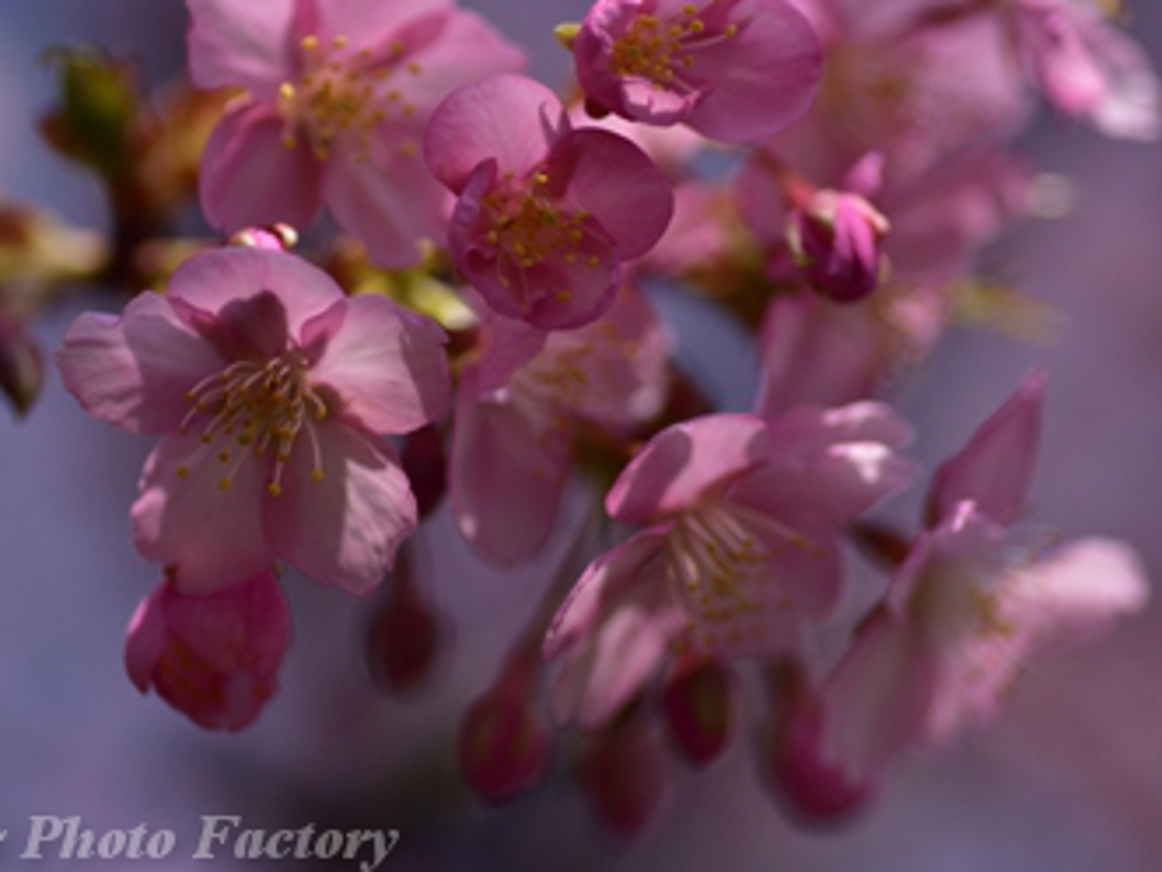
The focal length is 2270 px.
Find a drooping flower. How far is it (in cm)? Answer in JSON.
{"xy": [971, 604], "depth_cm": 19.1}
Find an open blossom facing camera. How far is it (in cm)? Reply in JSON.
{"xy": [264, 418], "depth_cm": 16.8}
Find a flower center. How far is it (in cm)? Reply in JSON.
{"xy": [729, 572], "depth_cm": 17.9}
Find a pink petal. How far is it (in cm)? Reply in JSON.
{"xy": [610, 632], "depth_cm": 18.0}
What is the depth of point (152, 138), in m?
0.211
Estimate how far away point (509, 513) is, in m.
0.171
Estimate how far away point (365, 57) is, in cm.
17.8
